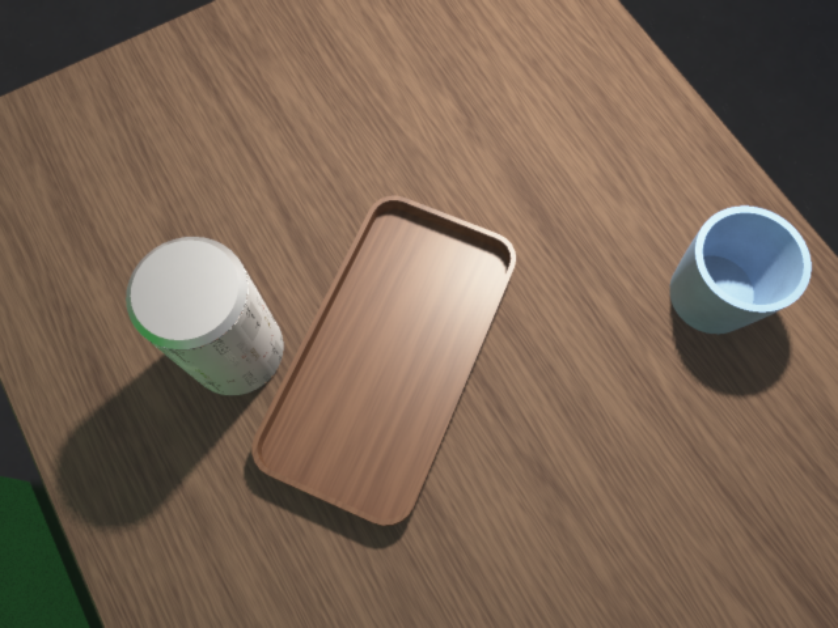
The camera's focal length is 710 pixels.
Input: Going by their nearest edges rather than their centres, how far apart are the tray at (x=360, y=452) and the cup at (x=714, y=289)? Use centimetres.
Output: 11.2 cm
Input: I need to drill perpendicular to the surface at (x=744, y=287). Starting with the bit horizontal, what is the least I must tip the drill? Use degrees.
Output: 89 degrees
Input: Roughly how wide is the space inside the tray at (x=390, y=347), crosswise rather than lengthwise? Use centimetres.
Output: 10.6 cm
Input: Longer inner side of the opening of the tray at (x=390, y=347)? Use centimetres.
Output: 21.0 cm
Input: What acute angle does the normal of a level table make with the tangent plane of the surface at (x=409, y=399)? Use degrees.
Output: 90 degrees
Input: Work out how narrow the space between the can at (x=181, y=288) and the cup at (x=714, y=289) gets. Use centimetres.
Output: 27.4 cm
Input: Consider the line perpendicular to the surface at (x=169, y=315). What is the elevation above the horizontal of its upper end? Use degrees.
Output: 90 degrees
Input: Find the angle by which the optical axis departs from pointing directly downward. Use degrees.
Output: 19 degrees
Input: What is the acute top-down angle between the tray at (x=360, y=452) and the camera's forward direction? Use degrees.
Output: 22 degrees
